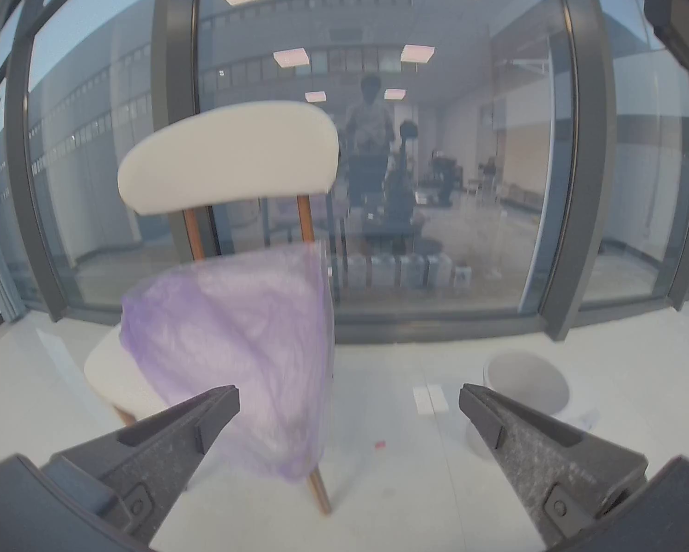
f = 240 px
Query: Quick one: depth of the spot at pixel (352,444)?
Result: Approx. 0.584 m.
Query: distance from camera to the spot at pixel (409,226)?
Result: Approx. 0.822 m.
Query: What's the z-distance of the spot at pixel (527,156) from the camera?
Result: Approx. 0.698 m.
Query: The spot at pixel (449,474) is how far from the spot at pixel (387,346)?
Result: Approx. 0.518 m.
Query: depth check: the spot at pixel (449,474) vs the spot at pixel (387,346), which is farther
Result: The spot at pixel (387,346).
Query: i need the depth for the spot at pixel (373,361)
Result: Approx. 0.868 m.
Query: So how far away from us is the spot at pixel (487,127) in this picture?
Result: Approx. 0.676 m.
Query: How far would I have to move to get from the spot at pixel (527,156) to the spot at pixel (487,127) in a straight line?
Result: Approx. 0.194 m.
